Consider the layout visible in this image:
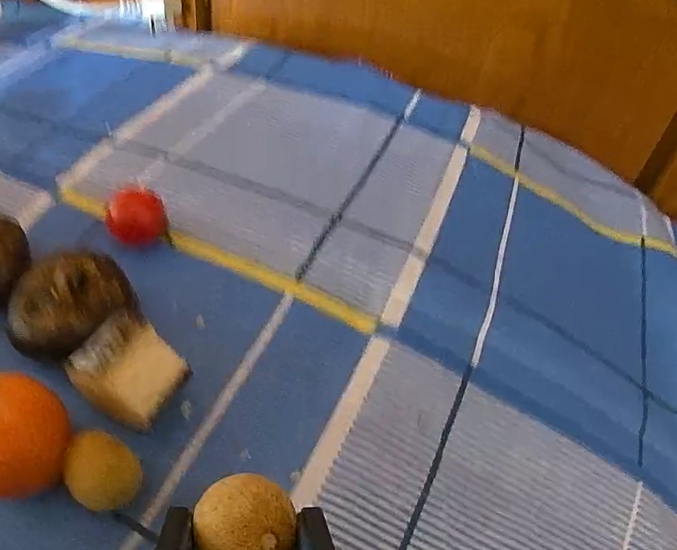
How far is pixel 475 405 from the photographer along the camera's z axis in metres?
0.18

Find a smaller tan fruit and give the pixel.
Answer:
(102, 470)

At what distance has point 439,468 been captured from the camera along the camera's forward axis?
0.16 meters

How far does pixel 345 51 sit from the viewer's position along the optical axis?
0.37 m

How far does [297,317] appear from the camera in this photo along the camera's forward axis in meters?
0.19

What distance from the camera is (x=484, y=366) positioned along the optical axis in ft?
0.62

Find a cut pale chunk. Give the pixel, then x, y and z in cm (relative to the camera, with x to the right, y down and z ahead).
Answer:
[129, 371], at (-6.1, 2.7, 13.0)

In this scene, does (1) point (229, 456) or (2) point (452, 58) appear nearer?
(1) point (229, 456)

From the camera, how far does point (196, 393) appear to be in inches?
6.26

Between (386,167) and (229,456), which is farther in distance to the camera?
(386,167)

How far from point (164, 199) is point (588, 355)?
8.30 inches

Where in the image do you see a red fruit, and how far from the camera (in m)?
[136, 216], 0.188 m

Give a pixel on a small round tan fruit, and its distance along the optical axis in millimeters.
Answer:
[244, 529], 94 millimeters

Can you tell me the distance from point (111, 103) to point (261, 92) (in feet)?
0.31

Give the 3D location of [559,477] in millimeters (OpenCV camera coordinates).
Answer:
(90, 72, 164)

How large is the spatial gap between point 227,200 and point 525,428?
164 mm

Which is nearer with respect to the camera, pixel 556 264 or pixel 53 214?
pixel 53 214

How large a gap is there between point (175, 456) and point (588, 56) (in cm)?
36.1

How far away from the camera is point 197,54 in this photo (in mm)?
327

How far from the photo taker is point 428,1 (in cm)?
31.7

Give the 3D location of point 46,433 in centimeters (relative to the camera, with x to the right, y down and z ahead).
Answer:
(-8.2, 4.2, 11.3)
